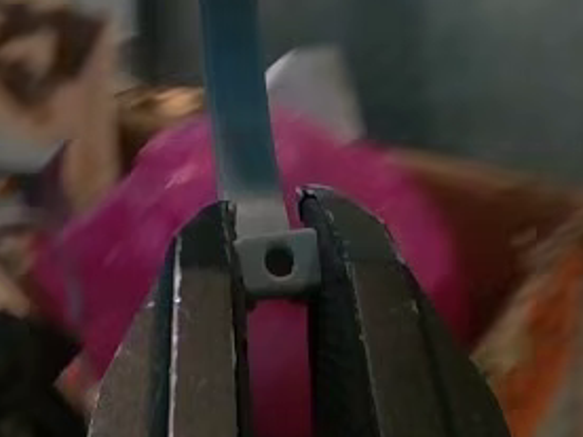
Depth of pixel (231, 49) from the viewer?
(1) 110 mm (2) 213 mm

1

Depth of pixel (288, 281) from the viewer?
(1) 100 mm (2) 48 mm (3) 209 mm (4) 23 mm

1

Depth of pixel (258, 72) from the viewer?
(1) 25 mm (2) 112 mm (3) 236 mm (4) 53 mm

2

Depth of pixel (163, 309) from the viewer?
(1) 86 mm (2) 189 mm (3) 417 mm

1

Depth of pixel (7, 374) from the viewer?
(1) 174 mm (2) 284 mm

2

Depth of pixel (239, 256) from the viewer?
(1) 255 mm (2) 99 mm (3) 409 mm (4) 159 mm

2

